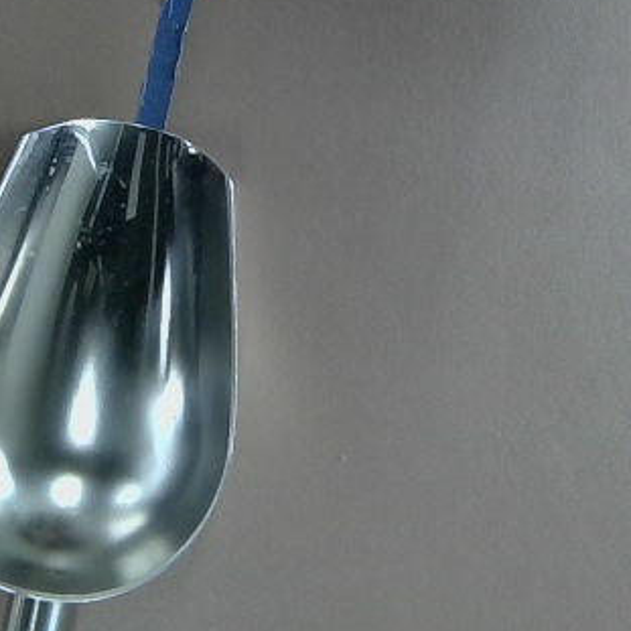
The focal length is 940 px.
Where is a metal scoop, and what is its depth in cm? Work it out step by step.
Location: (74, 404)
Edges: (8, 616), (168, 135)
Size in the image = √((168 - 8)² + (616 - 135)²) = 507 px
Real size ≈ 15.8 cm
Distance = focal length · real size / size in the image = 940 · 15.8 / 507 = 29.3 cm
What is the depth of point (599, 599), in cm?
32.4
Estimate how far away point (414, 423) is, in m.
0.324
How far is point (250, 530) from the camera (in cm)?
32.5
